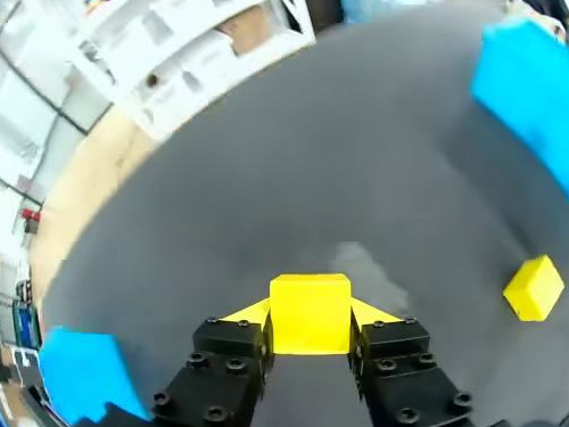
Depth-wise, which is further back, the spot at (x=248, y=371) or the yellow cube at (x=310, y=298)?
the yellow cube at (x=310, y=298)
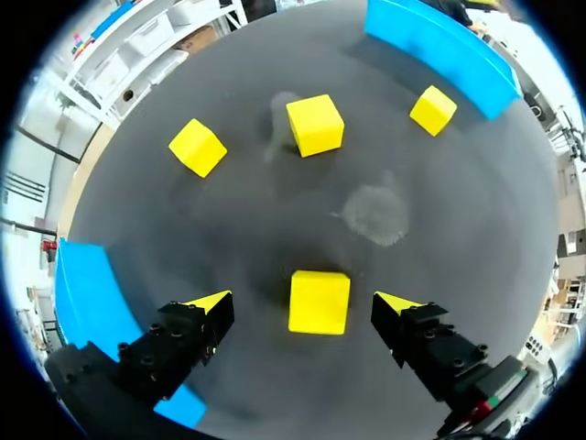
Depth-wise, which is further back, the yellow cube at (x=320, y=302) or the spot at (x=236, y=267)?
the spot at (x=236, y=267)
